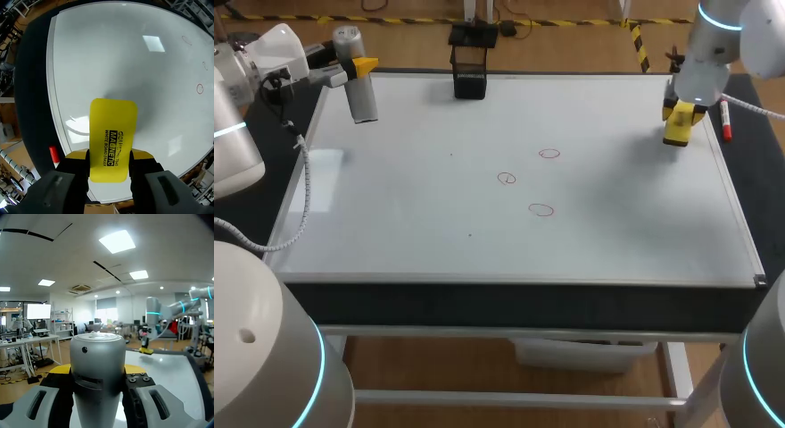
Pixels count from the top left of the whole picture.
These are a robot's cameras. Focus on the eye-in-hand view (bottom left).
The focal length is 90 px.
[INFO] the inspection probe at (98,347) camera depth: 6.6 centimeters
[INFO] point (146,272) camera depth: 276.9 centimeters
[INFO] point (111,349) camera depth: 6.8 centimeters
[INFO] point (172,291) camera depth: 403.9 centimeters
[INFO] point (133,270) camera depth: 277.3 centimeters
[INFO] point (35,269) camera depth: 190.8 centimeters
